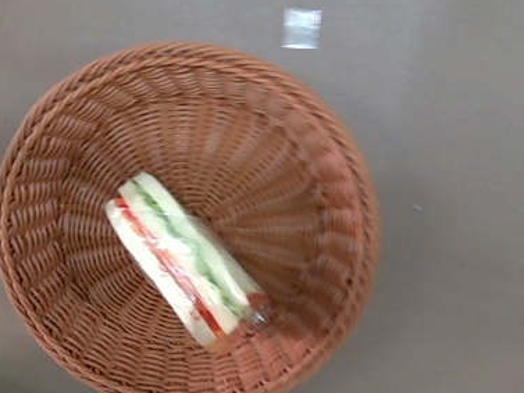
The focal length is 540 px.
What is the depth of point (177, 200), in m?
0.445
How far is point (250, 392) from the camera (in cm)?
43.9
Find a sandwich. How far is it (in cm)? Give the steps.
Position in the image: (186, 265)
Opposite edges: (154, 282), (214, 237)
Span in pixels = sqrt((214 - 154)**2 + (282 - 237)**2) = 75 px
Real span ~ 5.4 cm
Depth = focal length * real span / span in pixels = 540 * 5.4 / 75 = 38.9 cm
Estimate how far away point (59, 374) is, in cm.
50.1
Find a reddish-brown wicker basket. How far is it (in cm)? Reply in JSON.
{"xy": [56, 289], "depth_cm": 45.5}
